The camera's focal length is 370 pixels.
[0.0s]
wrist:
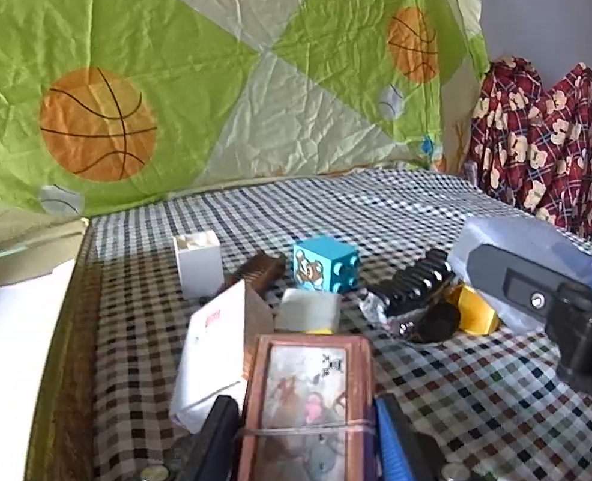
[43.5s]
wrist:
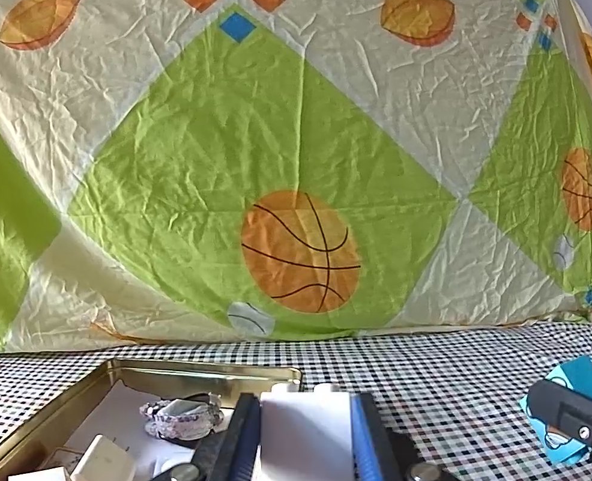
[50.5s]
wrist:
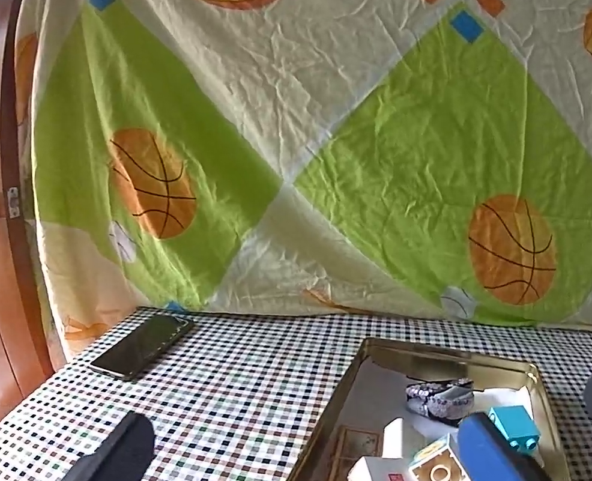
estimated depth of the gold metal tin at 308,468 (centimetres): 22.2
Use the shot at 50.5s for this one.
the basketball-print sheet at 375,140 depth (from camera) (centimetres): 44.7
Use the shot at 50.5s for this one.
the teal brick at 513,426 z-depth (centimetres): 20.8
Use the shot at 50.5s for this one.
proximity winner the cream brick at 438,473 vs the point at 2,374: cream brick at 438,473
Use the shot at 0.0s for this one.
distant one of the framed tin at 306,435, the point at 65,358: point at 65,358
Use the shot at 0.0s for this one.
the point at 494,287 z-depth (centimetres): 12.4
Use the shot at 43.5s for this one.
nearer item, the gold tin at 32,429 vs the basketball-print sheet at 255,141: gold tin
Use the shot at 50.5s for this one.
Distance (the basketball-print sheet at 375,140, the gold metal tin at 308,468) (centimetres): 37.7
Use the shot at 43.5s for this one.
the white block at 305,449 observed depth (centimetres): 10.4
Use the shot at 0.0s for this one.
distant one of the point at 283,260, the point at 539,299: point at 283,260
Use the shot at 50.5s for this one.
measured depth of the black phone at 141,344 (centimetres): 44.2
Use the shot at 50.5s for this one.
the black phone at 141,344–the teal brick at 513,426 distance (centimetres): 43.6
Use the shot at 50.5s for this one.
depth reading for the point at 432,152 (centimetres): 44.0
